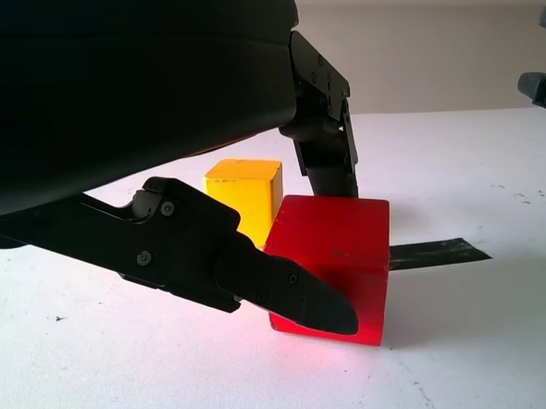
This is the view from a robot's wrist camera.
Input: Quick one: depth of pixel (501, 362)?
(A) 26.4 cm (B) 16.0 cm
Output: B
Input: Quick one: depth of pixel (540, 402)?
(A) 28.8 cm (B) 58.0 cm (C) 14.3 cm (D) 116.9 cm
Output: C
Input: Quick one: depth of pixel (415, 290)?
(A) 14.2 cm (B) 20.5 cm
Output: B
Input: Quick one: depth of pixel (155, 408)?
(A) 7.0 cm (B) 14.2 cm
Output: B
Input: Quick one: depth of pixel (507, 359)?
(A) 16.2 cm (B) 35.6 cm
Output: A
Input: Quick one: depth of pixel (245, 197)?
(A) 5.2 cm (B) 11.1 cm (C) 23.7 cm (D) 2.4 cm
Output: C
